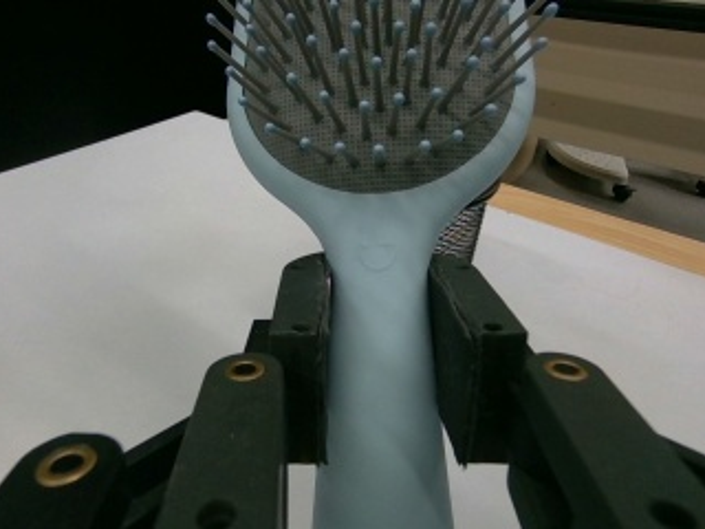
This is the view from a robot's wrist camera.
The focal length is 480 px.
distance from camera to the spot at (402,181)?

Approx. 8.3 centimetres.

Is the spot at (236,364) more remote from the camera than the spot at (153,287)? True or false?

False.

Distance from camera: which is greater, the spot at (584,146) or the spot at (377,126)?

The spot at (584,146).

Looking at this photo, what's the depth of the spot at (651,320)?

Approx. 30.6 centimetres.

In this picture, how far from the camera is the spot at (540,142)?

Approx. 195.8 centimetres.

